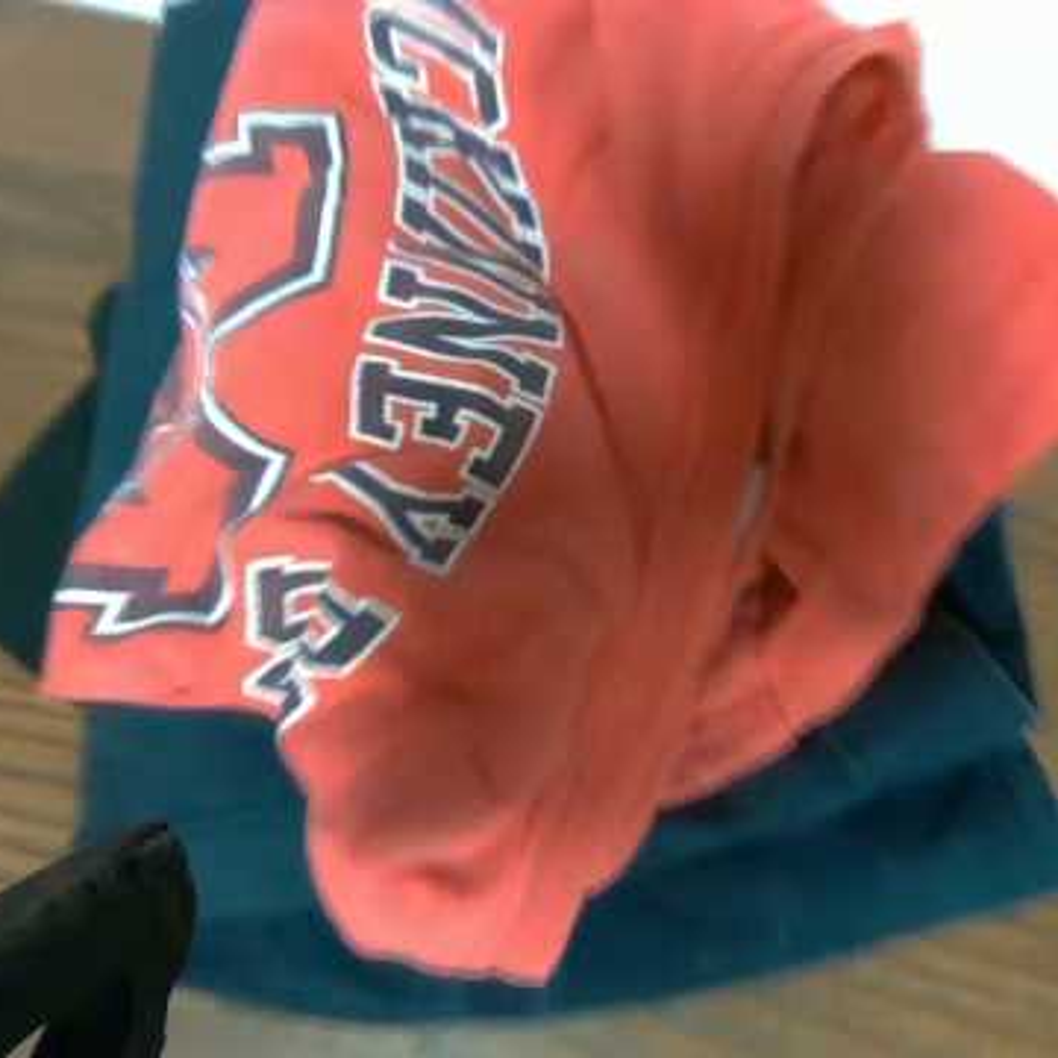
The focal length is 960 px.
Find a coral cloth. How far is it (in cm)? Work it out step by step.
Position in the image: (601, 274)
Endpoints: (216, 127), (852, 699)
Size in pixels = √((852 - 216)² + (699 - 127)²) = 855 px
Physical size ≈ 21.6 cm
Distance from the camera = focal length · physical size / size in pixels = 960 · 21.6 / 855 = 24.3 cm
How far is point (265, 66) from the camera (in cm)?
24.5
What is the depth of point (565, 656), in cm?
20.8
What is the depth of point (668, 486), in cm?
22.4
